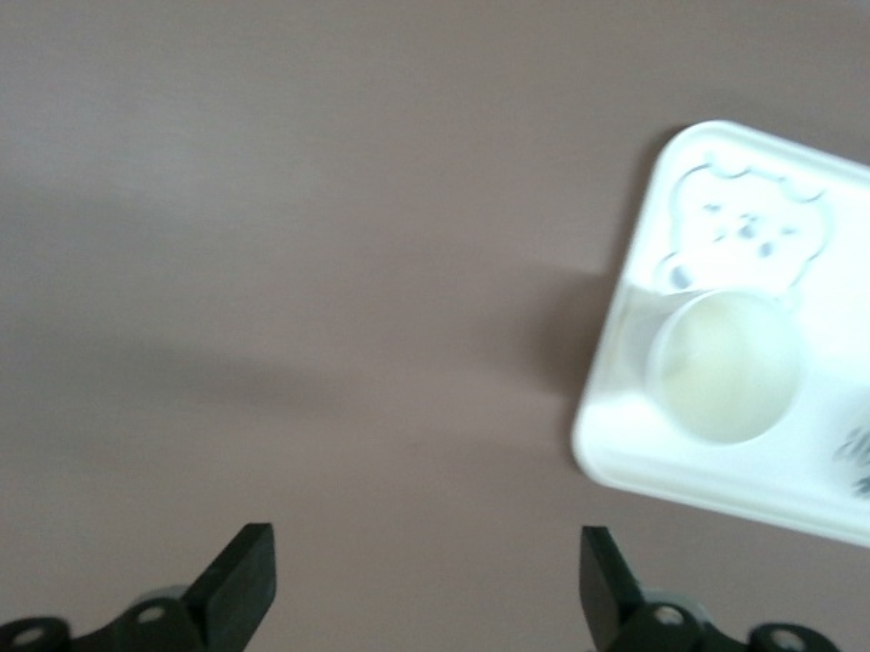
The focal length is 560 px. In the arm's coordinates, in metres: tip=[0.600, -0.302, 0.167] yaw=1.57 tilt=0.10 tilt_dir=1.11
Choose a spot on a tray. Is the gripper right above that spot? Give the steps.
Tray: pixel (857, 242)
Where the gripper would land: (420, 417)
Gap right in the picture ≈ 0.268 m
Gap up in the picture ≈ 0.099 m
Picture right, in the arm's axes = (cos(yaw), sin(yaw)) = (cos(1.57), sin(1.57)) = (0.001, 1.000)
Picture up, in the arm's axes = (-sin(yaw), cos(yaw)) = (-1.000, 0.001)
Move = gap right × picture right + gap up × picture up = 0.268 × (0.001, 1.000) + 0.099 × (-1.000, 0.001) = (-0.099, 0.268) m
Goal = tip + move = (0.600, -0.302) + (-0.099, 0.268) = (0.501, -0.034) m
Length of the move = √((-0.099)² + 0.268²) = 0.286 m
Lined up (within 0.02 m)? 0.286 ≥ 0.02, so no
